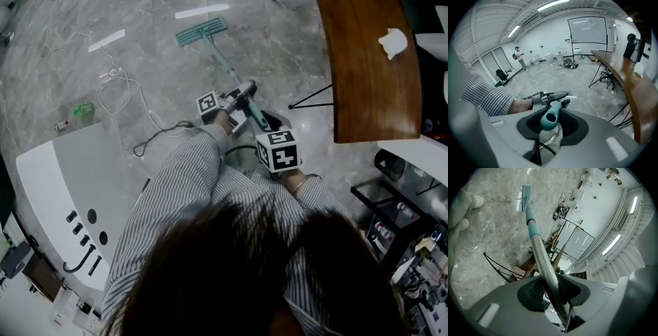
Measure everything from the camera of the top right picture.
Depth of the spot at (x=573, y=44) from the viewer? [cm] It's 232.1 cm away.
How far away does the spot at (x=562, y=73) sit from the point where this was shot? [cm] It's about 164.2 cm away.
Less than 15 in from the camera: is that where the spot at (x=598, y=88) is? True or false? False
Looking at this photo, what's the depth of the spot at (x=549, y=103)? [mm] 183 mm, roughly.
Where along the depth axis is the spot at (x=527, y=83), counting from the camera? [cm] The spot at (x=527, y=83) sits about 185.9 cm away.
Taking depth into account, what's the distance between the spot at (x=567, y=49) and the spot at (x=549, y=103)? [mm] It's about 3420 mm.
